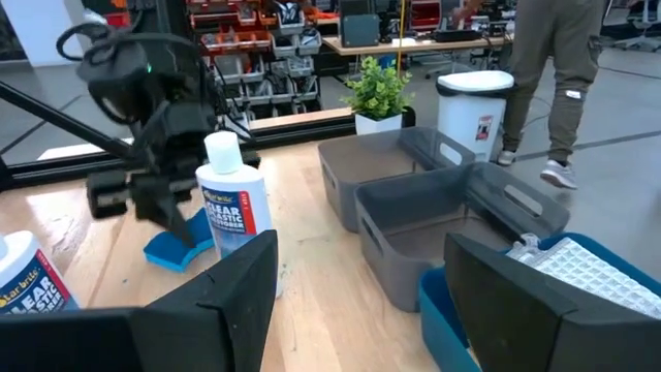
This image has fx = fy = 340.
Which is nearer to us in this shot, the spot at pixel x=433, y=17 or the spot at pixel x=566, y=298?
spot at pixel x=566, y=298

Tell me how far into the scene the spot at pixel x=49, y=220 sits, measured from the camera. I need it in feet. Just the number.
1.6

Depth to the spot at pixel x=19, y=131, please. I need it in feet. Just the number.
9.7

